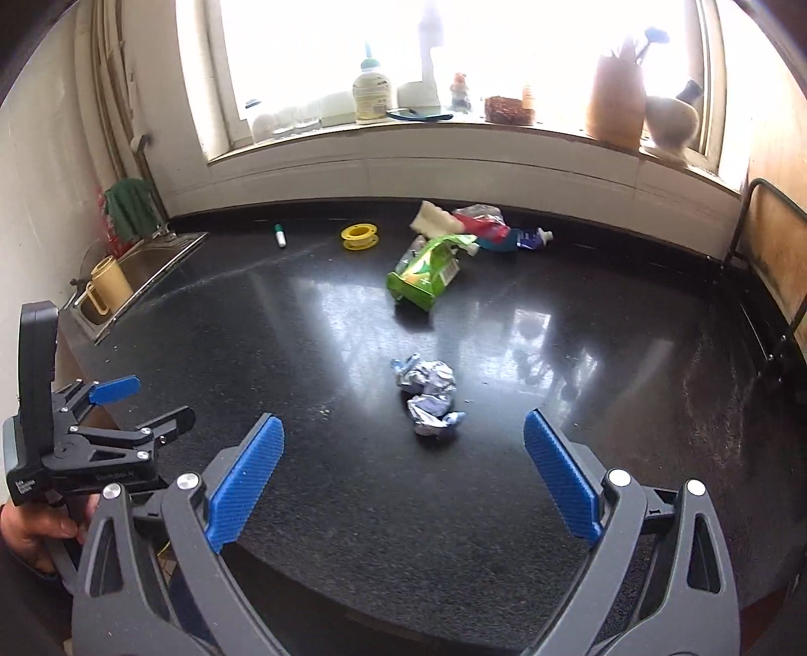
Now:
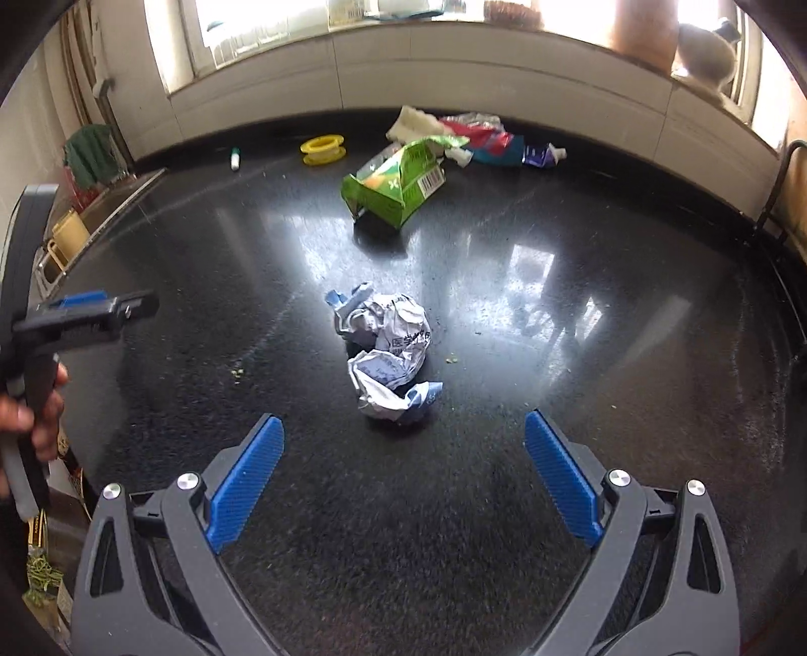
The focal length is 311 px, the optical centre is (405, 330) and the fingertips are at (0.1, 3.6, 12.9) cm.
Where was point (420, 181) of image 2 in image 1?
[441, 273]
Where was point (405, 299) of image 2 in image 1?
[440, 364]
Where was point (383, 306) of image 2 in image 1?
[428, 368]
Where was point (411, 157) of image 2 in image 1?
[435, 255]
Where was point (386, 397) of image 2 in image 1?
[432, 420]
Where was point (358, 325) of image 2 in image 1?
[413, 380]
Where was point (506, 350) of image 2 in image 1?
[512, 396]
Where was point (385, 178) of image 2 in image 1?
[419, 276]
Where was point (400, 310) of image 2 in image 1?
[438, 371]
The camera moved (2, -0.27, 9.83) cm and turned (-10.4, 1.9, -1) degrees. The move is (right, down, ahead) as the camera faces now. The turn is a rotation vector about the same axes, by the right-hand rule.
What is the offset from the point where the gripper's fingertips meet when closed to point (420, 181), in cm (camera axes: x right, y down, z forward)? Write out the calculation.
Match in image 1: (441, 273)
Lens distortion: too large to triangulate
Estimated depth ≈ 24.9 cm
Right of the camera ≈ 1.3 cm
Down from the camera ≈ -13.0 cm
From the fingertips = (right, down, depth) - fingertips = (1.3, -13.0, 24.9) - (0.1, 3.6, 12.9) = (1.2, -16.6, 12.0) cm
Between the fingers? no
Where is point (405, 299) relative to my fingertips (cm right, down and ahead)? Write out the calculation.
Match in image 1: (440, 364)
Lens distortion: small
With the camera's turn undone = (440, 364) rotated by (10.4, -1.9, 1) degrees = (429, 308)
Disparity in x = 429 - 405 = 24 px
Pixels from centre = 429 - 405 = 24 px
Depth = (focal length · move right - pixels from centre · move ahead) / disparity = (311 · 2 - 24 · 9.83) / 24 = (622 - 235.92) / 24 = 386.08 / 24 = 16.1 cm
Right of the camera = (x - centre x) · depth / focal length = (405 - 405) · 16.1 / 311 = 0.0 cm
Down from the camera = (y - centre y) · depth / focal length = (299 - 330) · 16.1 / 311 = -1.6 cm
From the fingertips = (right, down, depth) - fingertips = (0.0, -1.6, 16.1) - (0.1, 3.6, 12.9) = (-0.1, -5.2, 3.2) cm
Between the fingers? no
